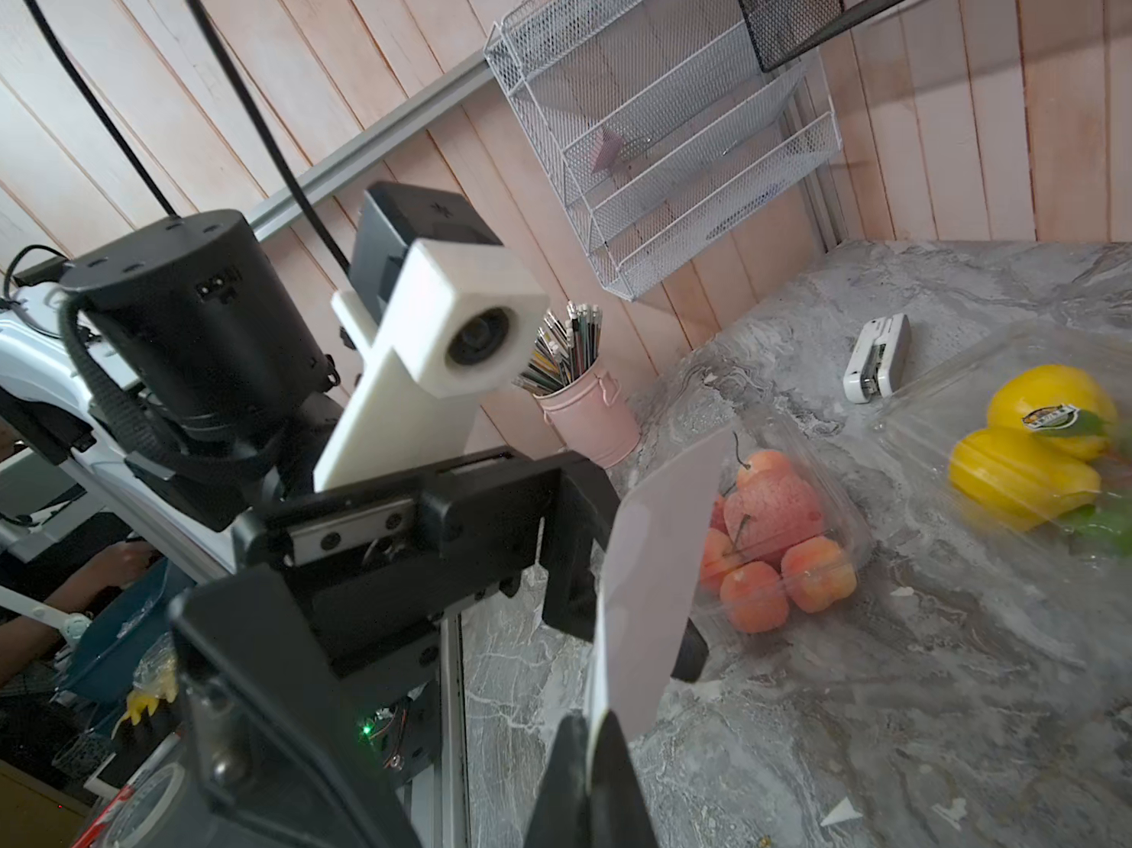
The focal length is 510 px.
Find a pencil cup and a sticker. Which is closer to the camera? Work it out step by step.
Pencil cup: pixel (587, 411), depth ≈ 60.8 cm
Sticker: pixel (1051, 417), depth ≈ 28.3 cm
Depths: 28.3 < 60.8
Answer: sticker
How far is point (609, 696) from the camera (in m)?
0.103
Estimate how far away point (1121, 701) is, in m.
0.235
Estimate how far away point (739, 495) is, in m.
0.391
